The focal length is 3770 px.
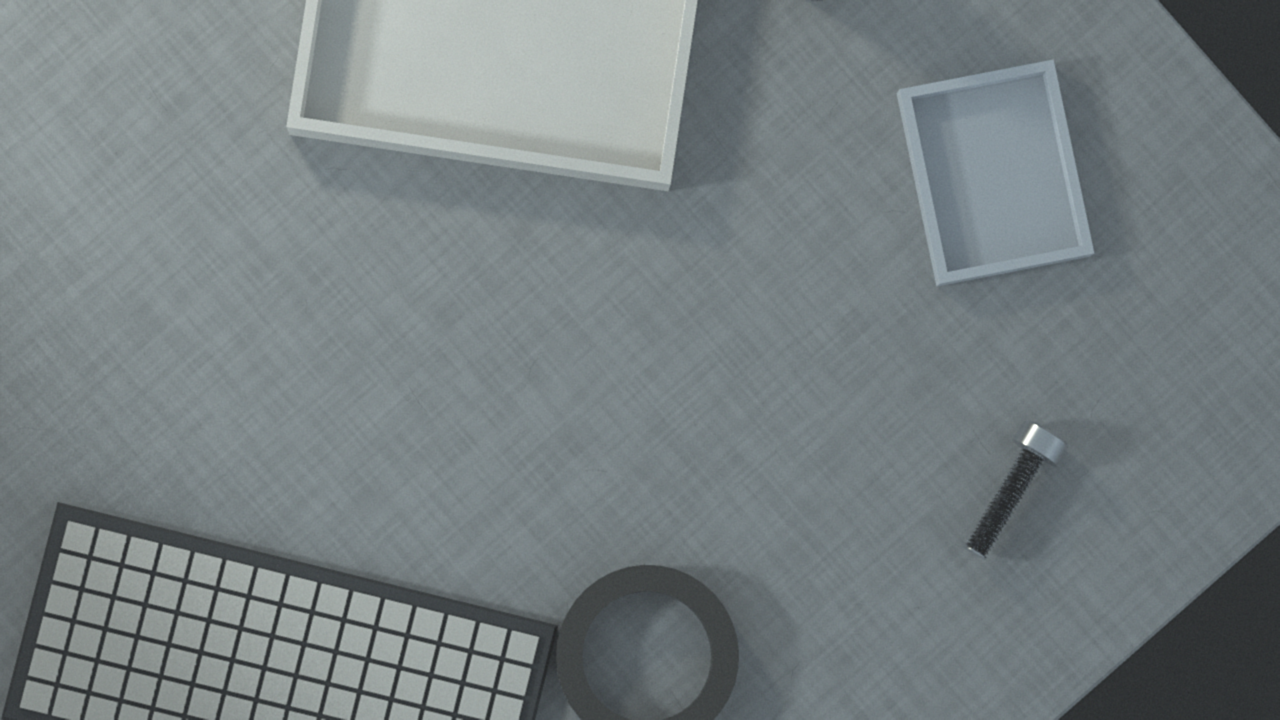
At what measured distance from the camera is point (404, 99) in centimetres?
223.8

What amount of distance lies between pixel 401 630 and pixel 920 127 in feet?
1.41

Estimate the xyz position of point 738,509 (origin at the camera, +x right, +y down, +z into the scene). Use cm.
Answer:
(5.8, 8.8, 222.6)

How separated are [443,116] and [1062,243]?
14.77 inches

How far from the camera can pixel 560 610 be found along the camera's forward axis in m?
2.22

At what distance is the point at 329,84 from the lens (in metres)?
2.24

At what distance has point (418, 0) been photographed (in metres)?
2.24

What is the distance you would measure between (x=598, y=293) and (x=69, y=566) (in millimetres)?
348

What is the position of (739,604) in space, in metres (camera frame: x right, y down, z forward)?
(0.059, 0.144, 2.221)

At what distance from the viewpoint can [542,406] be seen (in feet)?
7.31

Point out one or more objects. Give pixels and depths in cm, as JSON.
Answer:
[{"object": "tray", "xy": [995, 173], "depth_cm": 224.5}]

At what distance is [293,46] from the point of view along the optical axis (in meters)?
2.24

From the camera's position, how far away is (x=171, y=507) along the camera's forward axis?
7.269ft

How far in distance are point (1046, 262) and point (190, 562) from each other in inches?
20.96

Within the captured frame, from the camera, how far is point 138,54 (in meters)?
2.24
